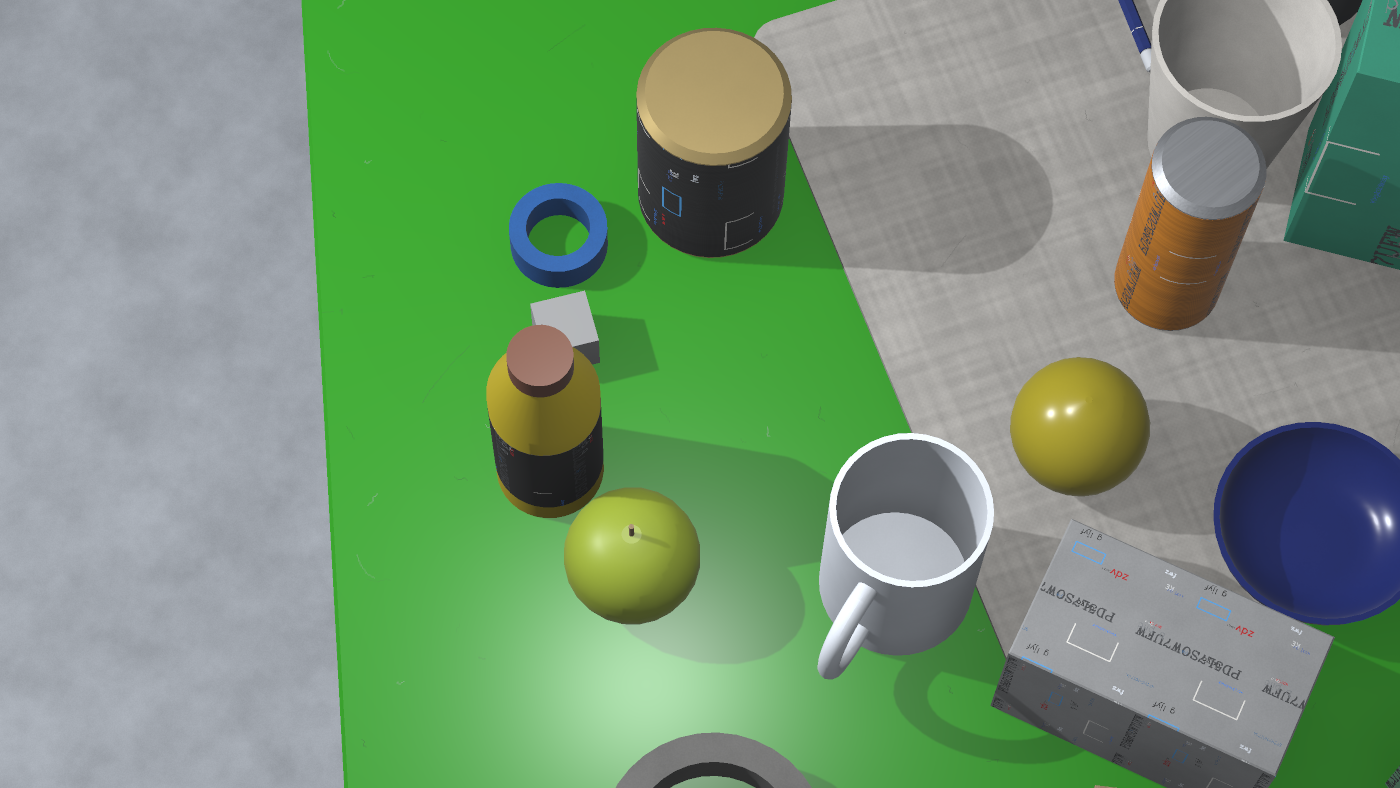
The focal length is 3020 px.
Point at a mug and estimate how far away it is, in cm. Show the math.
Pixel: (901, 535)
Edge pixels: (823, 549), (979, 571)
Span in the image = sqrt((979 - 823)^2 + (571 - 549)^2) = 158 px
Real span ≈ 7.2 cm
Distance from the camera = focal length * real span / span in the image = 3020 * 7.2 / 158 = 137.6 cm
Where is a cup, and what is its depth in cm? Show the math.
Pixel: (1241, 65)
Edge pixels: (1150, 77), (1328, 85)
Span in the image = sqrt((1328 - 1150)^2 + (85 - 77)^2) = 178 px
Real span ≈ 8.7 cm
Distance from the camera = focal length * real span / span in the image = 3020 * 8.7 / 178 = 147.6 cm
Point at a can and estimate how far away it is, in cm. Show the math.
Pixel: (712, 141)
Edge pixels: (637, 143), (787, 143)
Span in the image = 787 - 637 = 150 px
Real span ≈ 7.2 cm
Distance from the camera = focal length * real span / span in the image = 3020 * 7.2 / 150 = 145.0 cm
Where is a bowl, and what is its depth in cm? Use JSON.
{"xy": [1313, 522], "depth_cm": 146.1}
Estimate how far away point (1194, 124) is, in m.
1.397
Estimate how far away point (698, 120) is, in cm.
142.6
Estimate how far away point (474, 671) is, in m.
1.434
